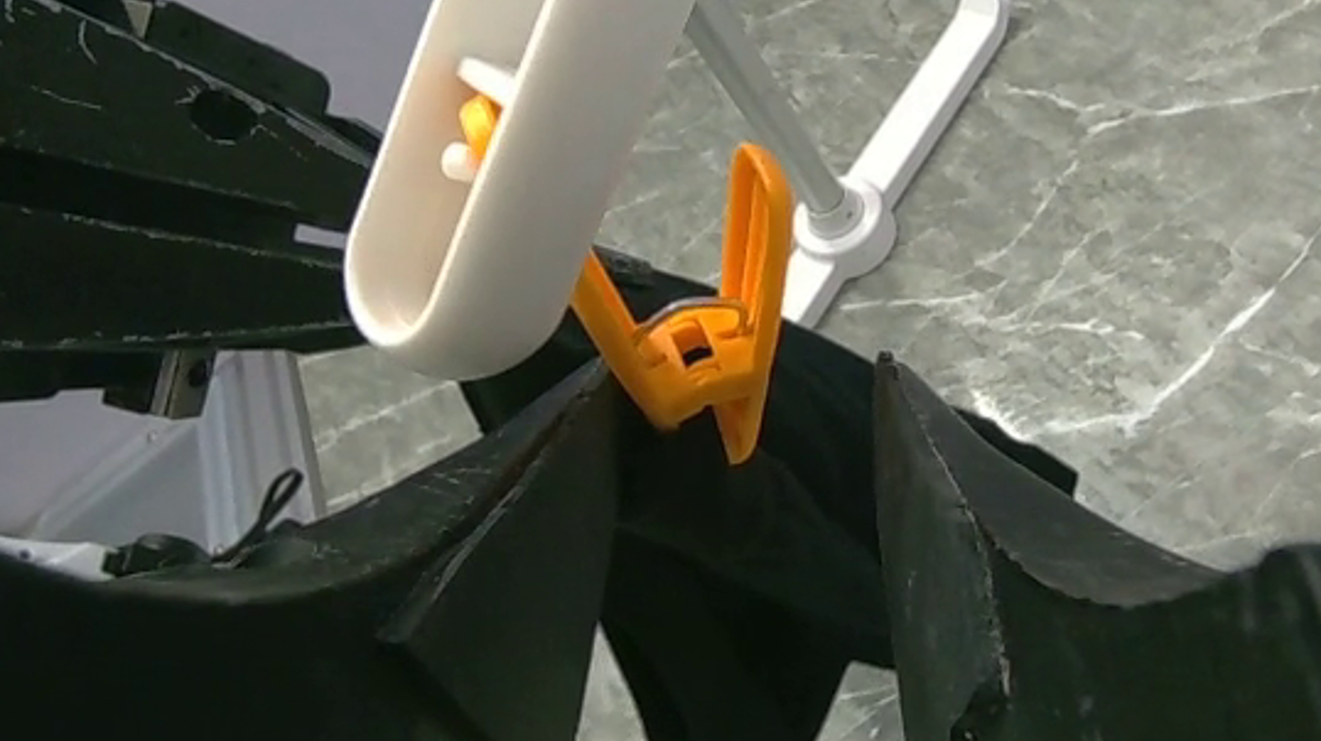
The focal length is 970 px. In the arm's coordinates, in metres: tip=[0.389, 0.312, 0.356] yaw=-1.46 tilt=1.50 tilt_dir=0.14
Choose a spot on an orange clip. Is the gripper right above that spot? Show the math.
Orange clip: at (703, 354)
Where the gripper would land: (744, 382)
Gap right in the image ≈ -0.007 m
Gap up in the image ≈ 0.005 m
Image right, in the arm's axes = (cos(yaw), sin(yaw)) = (cos(-1.46), sin(-1.46)) = (0.111, -0.994)
Image up, in the arm's axes = (-sin(yaw), cos(yaw)) = (0.994, 0.111)
Move = gap right × image right + gap up × image up = -0.007 × (0.111, -0.994) + 0.005 × (0.994, 0.111) = (0.004, 0.008) m
Target = tip + move = (0.389, 0.312) + (0.004, 0.008) = (0.393, 0.320) m
Length of the move = √(0.004² + 0.008²) = 0.009 m
Lined up (within 0.02 m)? 0.009 < 0.02, so yes
